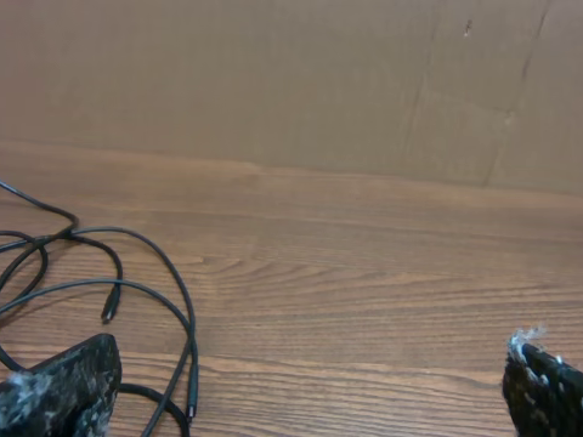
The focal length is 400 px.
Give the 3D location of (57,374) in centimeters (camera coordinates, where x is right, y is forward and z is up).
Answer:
(-4.3, 7.6, -2.9)

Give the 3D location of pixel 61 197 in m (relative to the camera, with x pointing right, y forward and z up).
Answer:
(-0.273, 0.486, 0.025)

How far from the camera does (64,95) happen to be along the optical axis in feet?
1.926

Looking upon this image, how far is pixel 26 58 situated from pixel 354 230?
508 millimetres

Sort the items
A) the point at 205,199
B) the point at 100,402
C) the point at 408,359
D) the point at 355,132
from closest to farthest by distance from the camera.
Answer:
1. the point at 100,402
2. the point at 408,359
3. the point at 205,199
4. the point at 355,132

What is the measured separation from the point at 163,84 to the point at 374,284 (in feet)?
1.355

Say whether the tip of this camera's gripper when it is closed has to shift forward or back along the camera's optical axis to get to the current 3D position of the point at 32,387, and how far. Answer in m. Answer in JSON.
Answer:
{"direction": "back", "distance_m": 0.025}

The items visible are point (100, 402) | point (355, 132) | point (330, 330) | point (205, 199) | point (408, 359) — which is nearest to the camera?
point (100, 402)

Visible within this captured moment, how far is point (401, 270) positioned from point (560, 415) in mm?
345

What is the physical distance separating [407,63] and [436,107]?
7.9 cm

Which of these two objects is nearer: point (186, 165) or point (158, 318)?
point (158, 318)

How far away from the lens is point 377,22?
521 mm

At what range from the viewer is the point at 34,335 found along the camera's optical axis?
0.306m

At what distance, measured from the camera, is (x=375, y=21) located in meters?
0.520

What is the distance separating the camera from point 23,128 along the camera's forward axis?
0.615 metres

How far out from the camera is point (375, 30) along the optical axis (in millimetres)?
526

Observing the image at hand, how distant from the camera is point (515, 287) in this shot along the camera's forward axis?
1.300 feet

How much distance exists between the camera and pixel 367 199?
21.35 inches

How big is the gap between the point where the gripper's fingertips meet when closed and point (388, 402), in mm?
212

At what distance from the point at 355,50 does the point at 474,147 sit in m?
0.238

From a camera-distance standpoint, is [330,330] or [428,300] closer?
[330,330]

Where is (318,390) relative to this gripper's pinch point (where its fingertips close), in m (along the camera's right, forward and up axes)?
(0.014, 0.185, -0.089)

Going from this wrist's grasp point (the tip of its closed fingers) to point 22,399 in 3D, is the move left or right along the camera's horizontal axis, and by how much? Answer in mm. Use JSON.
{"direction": "left", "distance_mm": 50}

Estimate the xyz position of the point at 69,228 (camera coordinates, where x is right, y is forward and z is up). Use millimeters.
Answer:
(-224, 414, -11)

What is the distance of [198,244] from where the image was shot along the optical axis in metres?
0.424

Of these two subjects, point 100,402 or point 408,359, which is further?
point 408,359

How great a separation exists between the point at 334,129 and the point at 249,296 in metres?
0.328
